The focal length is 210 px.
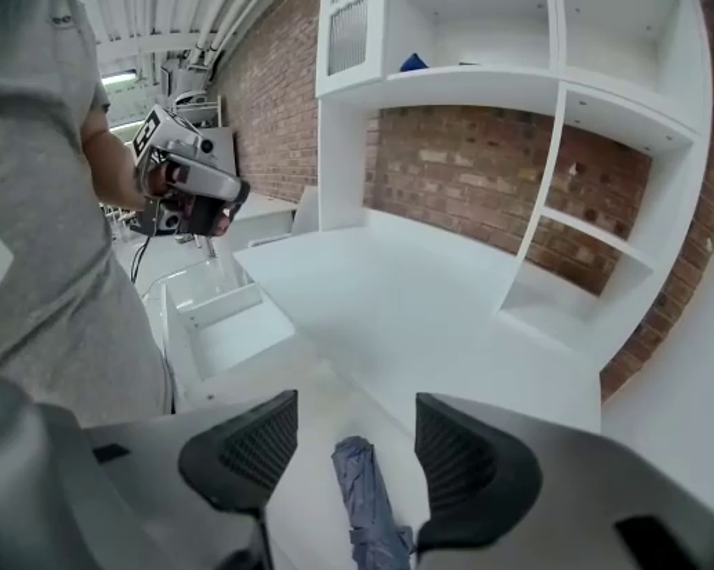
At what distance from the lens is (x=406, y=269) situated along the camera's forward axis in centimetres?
60.7

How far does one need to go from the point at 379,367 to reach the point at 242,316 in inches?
22.01

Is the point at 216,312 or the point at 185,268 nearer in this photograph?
the point at 216,312

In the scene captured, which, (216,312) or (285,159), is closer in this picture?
(216,312)

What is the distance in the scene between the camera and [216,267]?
216.8 cm

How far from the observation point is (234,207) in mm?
226

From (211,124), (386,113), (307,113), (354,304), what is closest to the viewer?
(354,304)

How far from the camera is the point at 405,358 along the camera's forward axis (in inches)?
13.49

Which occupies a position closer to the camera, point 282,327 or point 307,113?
point 282,327

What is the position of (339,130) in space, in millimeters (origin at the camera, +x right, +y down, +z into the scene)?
(-70, -593, 693)

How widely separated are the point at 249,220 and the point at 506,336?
133.4cm

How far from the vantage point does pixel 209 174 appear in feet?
0.565

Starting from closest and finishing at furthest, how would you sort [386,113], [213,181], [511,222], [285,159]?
[213,181]
[511,222]
[386,113]
[285,159]

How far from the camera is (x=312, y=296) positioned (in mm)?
485

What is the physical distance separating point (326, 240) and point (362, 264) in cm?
21.9

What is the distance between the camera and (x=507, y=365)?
32.1cm

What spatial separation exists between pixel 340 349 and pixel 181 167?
34.0 cm

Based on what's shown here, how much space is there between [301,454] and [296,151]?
160.1cm

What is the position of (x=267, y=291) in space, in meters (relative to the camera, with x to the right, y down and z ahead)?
(-0.220, 0.017, 0.489)

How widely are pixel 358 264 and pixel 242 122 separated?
2372 mm

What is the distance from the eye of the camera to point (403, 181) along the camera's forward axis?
2.705 feet

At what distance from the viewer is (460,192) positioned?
2.214 feet

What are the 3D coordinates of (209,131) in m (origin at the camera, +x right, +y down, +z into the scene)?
(-1.599, -1.664, 1.688)
